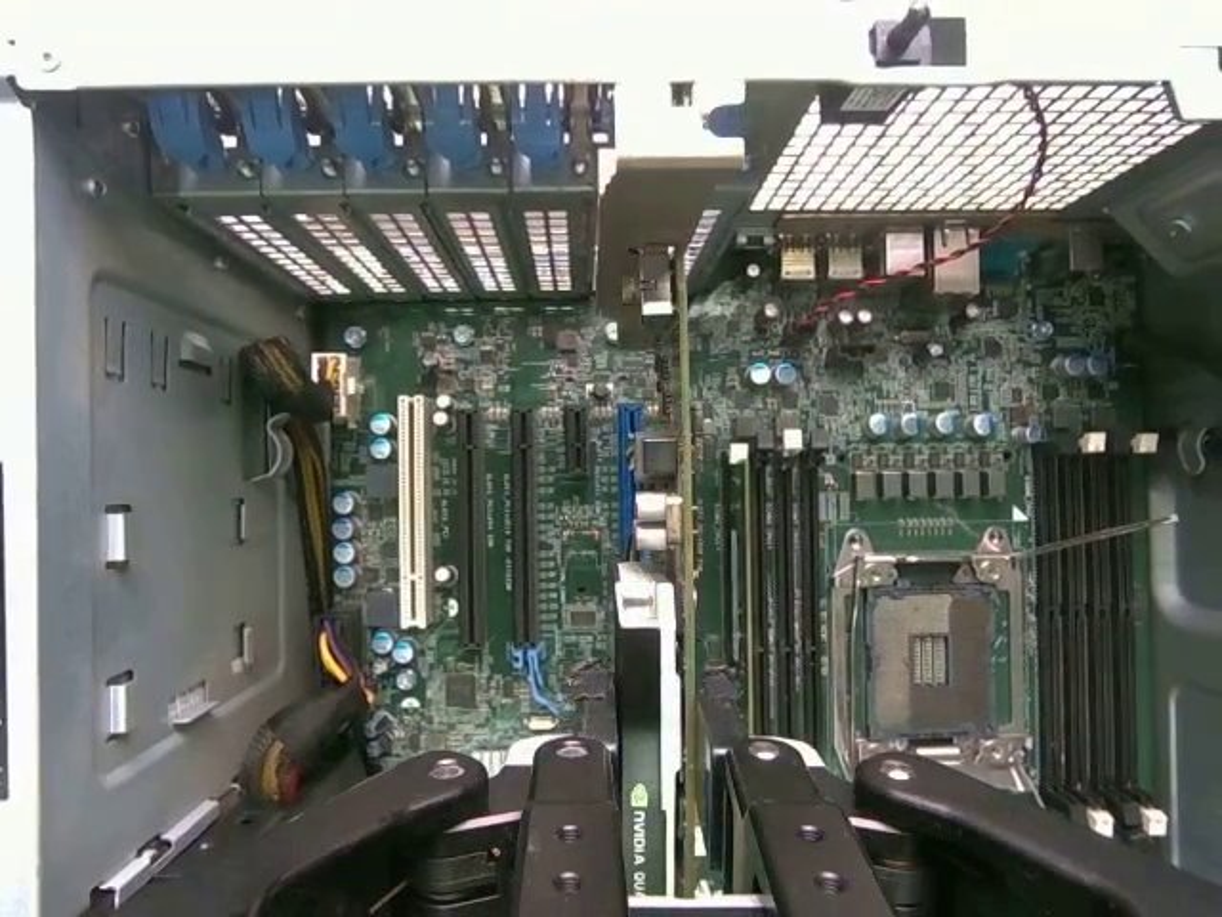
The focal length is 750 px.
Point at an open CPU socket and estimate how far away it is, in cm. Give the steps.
Position in the image: (930, 661)
Edges: (829, 661), (1026, 658)
Size in pixels = sqrt((1026 - 829)^2 + (661 - 658)^2) = 197 px
True size ≈ 7.8 cm
Depth = focal length * true size / size in pixels = 750 * 7.8 / 197 = 29.7 cm
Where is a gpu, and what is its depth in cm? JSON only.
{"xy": [644, 703], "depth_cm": 13.2}
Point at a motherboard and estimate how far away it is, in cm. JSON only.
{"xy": [516, 384], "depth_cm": 28.9}
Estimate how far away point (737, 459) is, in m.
0.27
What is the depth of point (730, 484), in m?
0.29
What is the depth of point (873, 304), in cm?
29.0
